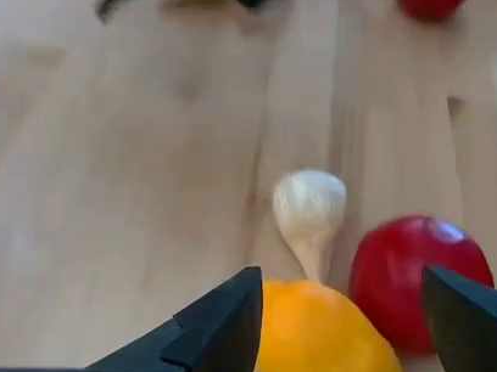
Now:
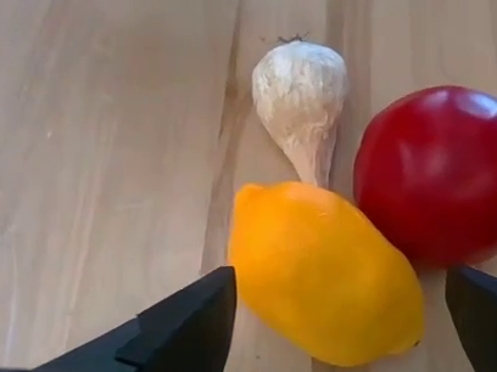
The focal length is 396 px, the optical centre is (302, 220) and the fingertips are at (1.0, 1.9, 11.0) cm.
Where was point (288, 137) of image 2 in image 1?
[299, 243]
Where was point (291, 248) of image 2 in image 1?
[304, 334]
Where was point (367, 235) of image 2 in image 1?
[362, 327]
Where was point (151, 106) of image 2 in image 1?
[186, 205]
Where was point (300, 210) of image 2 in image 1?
[310, 304]
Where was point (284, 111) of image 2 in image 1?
[298, 222]
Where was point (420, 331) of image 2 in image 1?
out of view
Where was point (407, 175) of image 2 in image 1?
[393, 280]
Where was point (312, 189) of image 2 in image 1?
[320, 287]
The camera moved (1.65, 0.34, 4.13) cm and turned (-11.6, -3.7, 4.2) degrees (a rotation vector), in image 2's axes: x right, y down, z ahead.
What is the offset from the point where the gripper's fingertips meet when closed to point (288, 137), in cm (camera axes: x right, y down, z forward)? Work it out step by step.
In image 1: (299, 243)
Lens distortion: small
Without the rotation = (299, 243) rotated by (11.6, 3.7, -4.2) degrees = (323, 162)
Shift in x = 323 - 288 = 35 px
Pixels from centre = 323 - 302 = 21 px
Depth = (focal length * move right - pixels from centre * move ahead) / shift = (396 * 1.65 - 21 * 4.13) / 35 = (653.4 - 86.73) / 35 = 566.67 / 35 = 16.2 cm
Right of the camera = (x - centre x) * depth / focal length = (288 - 302) * 16.2 / 396 = -0.6 cm
Down from the camera = (y - centre y) * depth / focal length = (137 - 220) * 16.2 / 396 = -3.4 cm
Offset = (right, down, depth) - fingertips = (-0.6, -3.4, 16.2) - (1.0, 1.9, 11.0) = (-1.6, -5.3, 5.2) cm
Would closing now pinch that exact spot? no
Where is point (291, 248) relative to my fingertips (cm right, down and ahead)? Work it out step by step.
In image 1: (304, 334)
Lens distortion: small
Without the rotation = (304, 334) rotated by (11.6, 3.7, -4.2) degrees = (334, 250)
Shift in x = 334 - 291 = 43 px
Pixels from centre = 334 - 302 = 32 px
Depth = (focal length * move right - pixels from centre * move ahead) / shift = (396 * 1.65 - 32 * 4.13) / 43 = (653.4 - 132.16) / 43 = 521.24 / 43 = 12.1 cm
Right of the camera = (x - centre x) * depth / focal length = (291 - 302) * 12.1 / 396 = -0.3 cm
Down from the camera = (y - centre y) * depth / focal length = (248 - 220) * 12.1 / 396 = 0.9 cm
Offset = (right, down, depth) - fingertips = (-0.3, 0.9, 12.1) - (1.0, 1.9, 11.0) = (-1.3, -1.0, 1.1) cm
Would closing now pinch that exact spot? maybe
